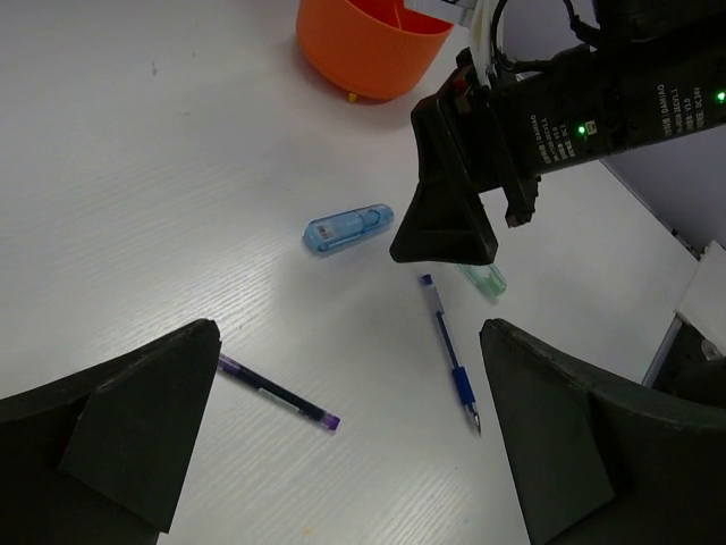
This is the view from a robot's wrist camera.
[INFO] the surface at (x=362, y=304) vs the surface at (x=593, y=266) nearer camera: the surface at (x=362, y=304)
[INFO] the surface at (x=172, y=337) / the surface at (x=68, y=474) distance: 4.9 cm
[INFO] the surface at (x=35, y=102) distance from viewpoint: 32.7 cm
[INFO] measured depth of the surface at (x=415, y=365): 34.8 cm
